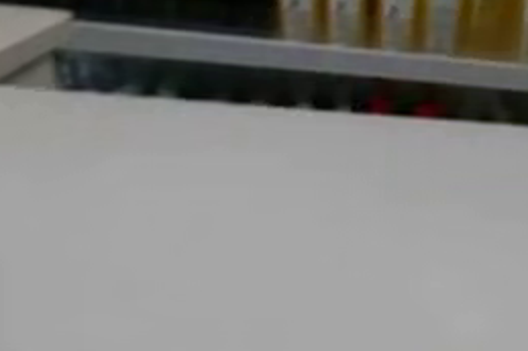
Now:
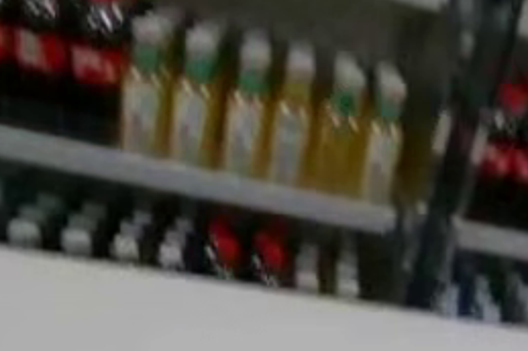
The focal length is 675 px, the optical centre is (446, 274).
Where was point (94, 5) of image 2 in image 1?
out of view
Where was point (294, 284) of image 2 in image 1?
hidden
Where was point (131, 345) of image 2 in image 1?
[387, 175]
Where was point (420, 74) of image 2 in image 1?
out of view
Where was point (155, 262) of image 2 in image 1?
hidden
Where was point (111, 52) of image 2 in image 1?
out of view
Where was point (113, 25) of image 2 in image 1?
out of view
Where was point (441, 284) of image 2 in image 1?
out of view
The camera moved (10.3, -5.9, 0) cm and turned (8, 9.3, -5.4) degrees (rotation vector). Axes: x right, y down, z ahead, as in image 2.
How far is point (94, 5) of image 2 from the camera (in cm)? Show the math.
In image 1: out of view, so can't triangulate
Depth ~ 92.0 cm
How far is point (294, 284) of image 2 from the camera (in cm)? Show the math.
In image 1: hidden, so can't triangulate
Depth ~ 112.8 cm
